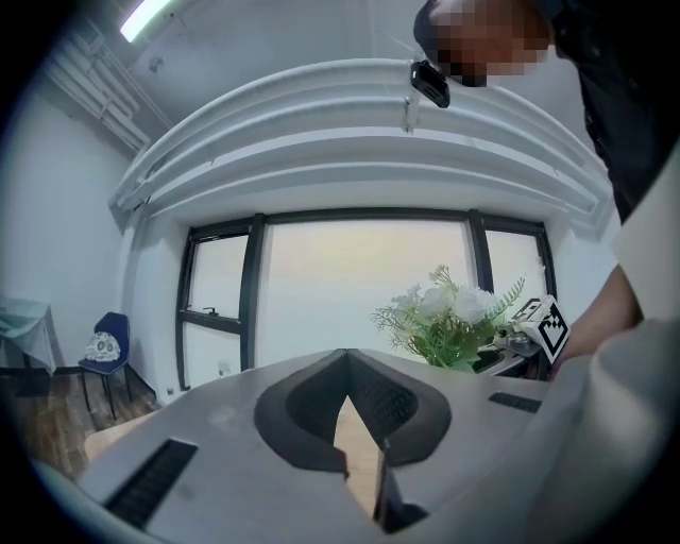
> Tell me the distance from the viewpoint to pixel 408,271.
1017 millimeters, roughly.
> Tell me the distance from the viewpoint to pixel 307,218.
1127 millimeters, roughly.
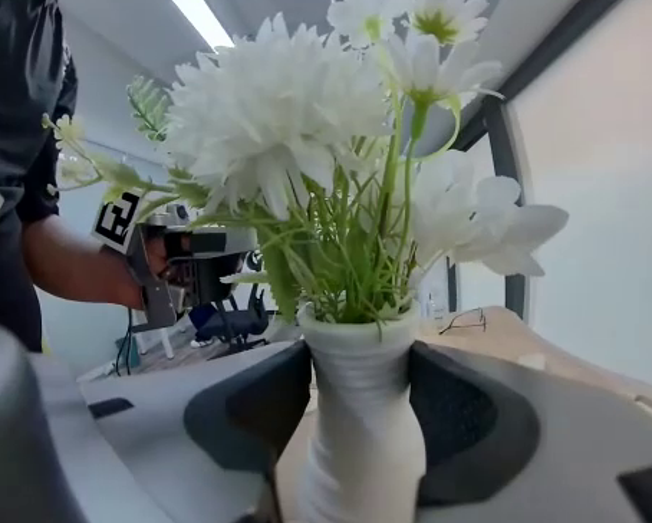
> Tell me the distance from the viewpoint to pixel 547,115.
477 millimeters, roughly.
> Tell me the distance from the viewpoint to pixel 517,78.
523 millimeters, roughly.
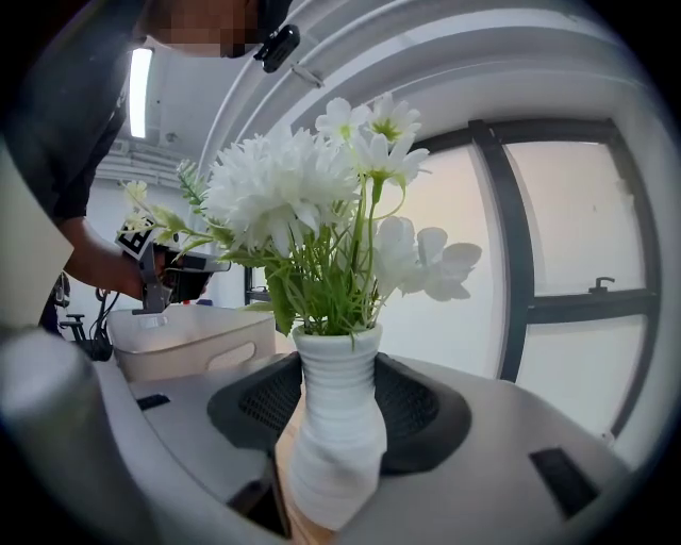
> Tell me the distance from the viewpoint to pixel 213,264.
226 millimeters, roughly.
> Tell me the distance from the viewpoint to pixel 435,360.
662 millimeters, roughly.
